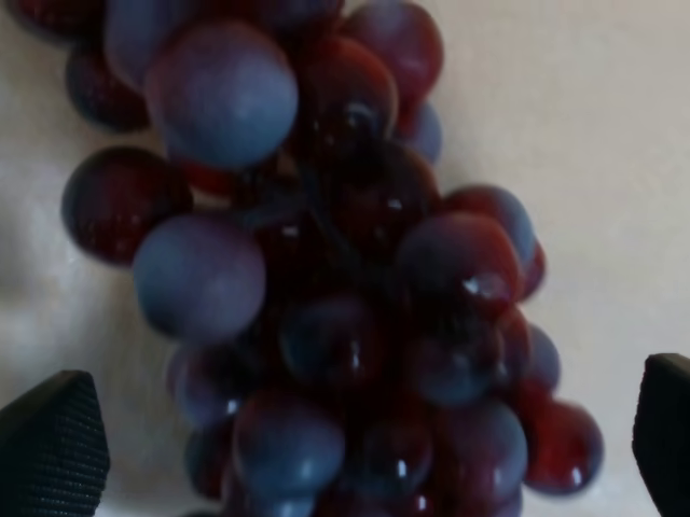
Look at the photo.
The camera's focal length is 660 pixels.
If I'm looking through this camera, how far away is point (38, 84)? 13 cm
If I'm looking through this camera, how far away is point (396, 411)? 11 cm
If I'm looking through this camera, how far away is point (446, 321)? 10 cm
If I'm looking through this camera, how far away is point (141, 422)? 16 cm
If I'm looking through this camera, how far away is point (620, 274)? 17 cm
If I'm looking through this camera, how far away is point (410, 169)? 10 cm
